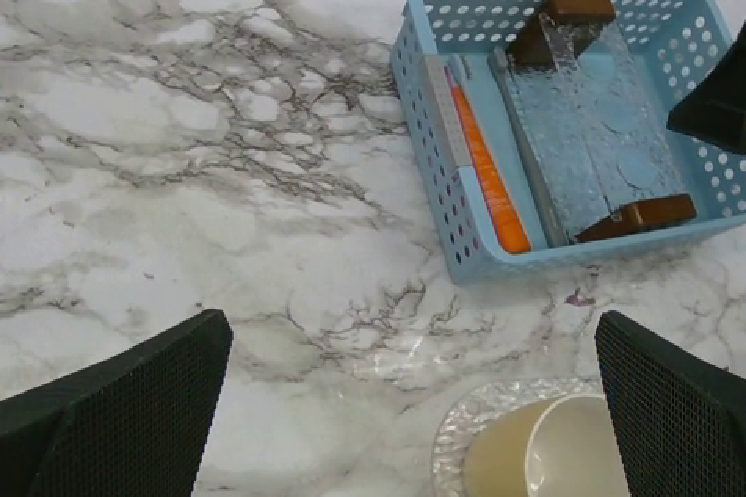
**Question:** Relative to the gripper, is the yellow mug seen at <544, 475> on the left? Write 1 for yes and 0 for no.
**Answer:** 0

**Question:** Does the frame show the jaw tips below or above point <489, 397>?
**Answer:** above

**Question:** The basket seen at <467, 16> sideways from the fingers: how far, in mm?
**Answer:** right by 29

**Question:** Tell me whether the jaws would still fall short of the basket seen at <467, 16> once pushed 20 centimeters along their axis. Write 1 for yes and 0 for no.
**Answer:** 1

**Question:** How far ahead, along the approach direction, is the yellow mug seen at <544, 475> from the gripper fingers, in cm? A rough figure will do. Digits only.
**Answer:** 6

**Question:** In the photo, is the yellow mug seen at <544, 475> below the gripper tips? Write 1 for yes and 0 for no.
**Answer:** 1

